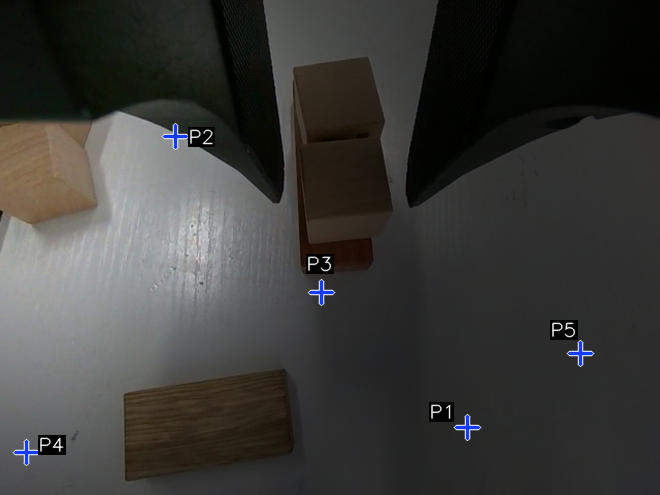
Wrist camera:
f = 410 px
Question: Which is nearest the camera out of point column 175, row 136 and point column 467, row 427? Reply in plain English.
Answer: Of point column 175, row 136 and point column 467, row 427, the shallower in depth is point column 467, row 427.

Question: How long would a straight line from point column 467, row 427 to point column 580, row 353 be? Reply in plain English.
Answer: The actual distance between point column 467, row 427 and point column 580, row 353 is close to 5.8 cm.

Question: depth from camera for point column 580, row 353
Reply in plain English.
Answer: In camera coordinates, point column 580, row 353 has a depth of 16.9 cm.

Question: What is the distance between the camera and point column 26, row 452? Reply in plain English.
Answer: The camera is separated from point column 26, row 452 by 15.2 cm.

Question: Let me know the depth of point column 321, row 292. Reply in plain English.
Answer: Measured from the camera, point column 321, row 292 is 17.3 cm away.

